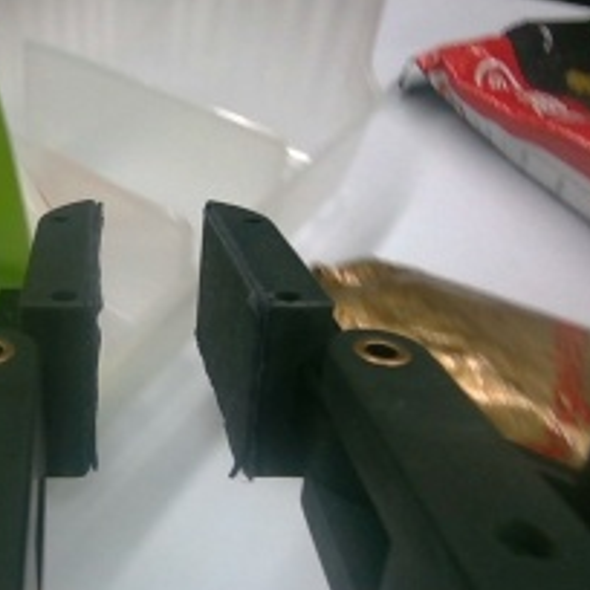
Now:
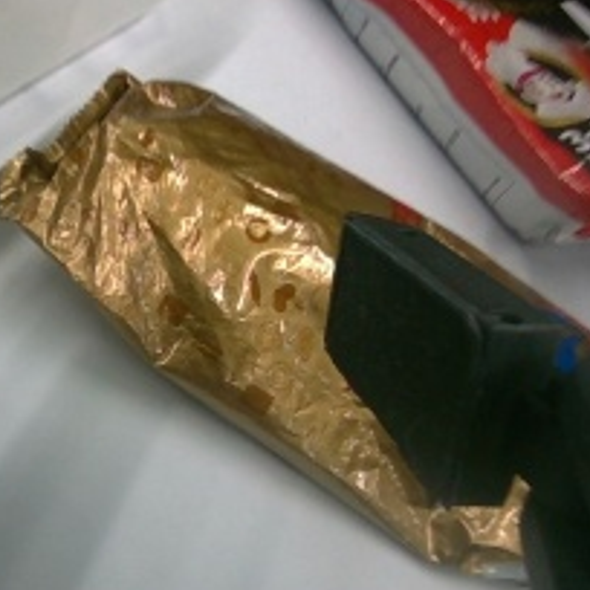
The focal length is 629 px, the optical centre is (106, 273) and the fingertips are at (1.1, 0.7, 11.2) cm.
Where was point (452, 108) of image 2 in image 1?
out of view
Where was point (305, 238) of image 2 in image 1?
[473, 368]
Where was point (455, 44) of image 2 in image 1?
out of view
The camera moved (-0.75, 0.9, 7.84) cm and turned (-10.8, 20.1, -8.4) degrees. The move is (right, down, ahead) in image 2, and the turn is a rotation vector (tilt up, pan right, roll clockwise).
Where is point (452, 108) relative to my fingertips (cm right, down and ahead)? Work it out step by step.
Same point in image 1: out of view, so can't triangulate
Estimated depth ≈ 22.6 cm
Right of the camera ≈ 12.6 cm
Down from the camera ≈ -6.0 cm
From the fingertips = (right, down, depth) − fingertips = (12.6, -6.0, 22.6) − (1.1, 0.7, 11.2) = (11.5, -6.7, 11.4) cm
If I closed now, would that point be between the fingertips? no
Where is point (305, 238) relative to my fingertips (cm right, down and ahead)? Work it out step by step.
Same point in image 1: (473, 368)
Lens distortion: small
With the camera's turn undone = (473, 368) rotated by (10.8, -20.1, 8.4) degrees = (209, 274)
Disparity in x = 209 − 305 = -96 px
Pixels from centre = 209 − 106 = 103 px
Depth = (focal length × move right − pixels from centre × move ahead) ÷ disparity = (629 × (-0.75) − 103 × 7.84) ÷ (-96) = (-471.75 − 807.52) ÷ (-96) = -1279.27 ÷ (-96) = 13.3 cm
Right of the camera = (x − centre x) × depth ÷ focal length = (305 − 106) × 13.3 ÷ 629 = 4.2 cm
Down from the camera = (y − centre y) × depth ÷ focal length = (238 − 273) × 13.3 ÷ 629 = -0.7 cm
From the fingertips = (right, down, depth) − fingertips = (4.2, -0.7, 13.3) − (1.1, 0.7, 11.2) = (3.1, -1.4, 2.1) cm
If I closed now, would that point be between the fingertips? no
